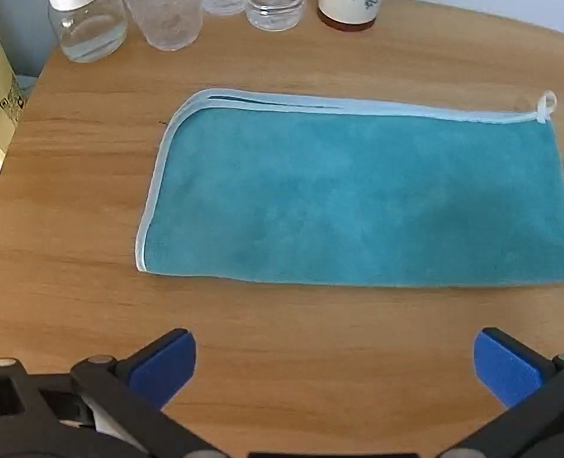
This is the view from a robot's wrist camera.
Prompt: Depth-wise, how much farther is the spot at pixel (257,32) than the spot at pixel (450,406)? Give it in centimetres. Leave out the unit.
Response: 12.7

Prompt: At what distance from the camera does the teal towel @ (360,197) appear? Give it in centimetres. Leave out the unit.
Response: 34.1

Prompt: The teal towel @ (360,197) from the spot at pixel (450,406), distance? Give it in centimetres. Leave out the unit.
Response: 17.4

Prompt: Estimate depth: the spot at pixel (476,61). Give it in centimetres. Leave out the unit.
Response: 40.3

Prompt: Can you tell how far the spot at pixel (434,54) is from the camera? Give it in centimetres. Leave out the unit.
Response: 40.4

